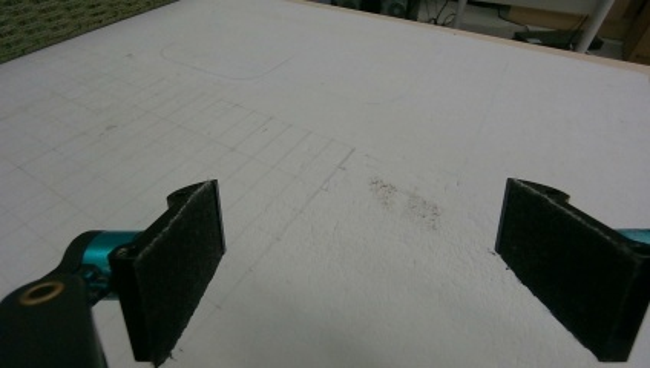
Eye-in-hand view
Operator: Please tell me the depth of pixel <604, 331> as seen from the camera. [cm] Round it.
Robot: 6
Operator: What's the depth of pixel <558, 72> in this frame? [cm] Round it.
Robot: 33
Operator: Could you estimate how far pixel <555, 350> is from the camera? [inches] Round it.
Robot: 6
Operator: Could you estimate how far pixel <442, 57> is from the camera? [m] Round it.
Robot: 0.36
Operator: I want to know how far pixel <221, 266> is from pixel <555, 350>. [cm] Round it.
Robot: 16
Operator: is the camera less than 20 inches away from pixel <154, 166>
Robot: Yep
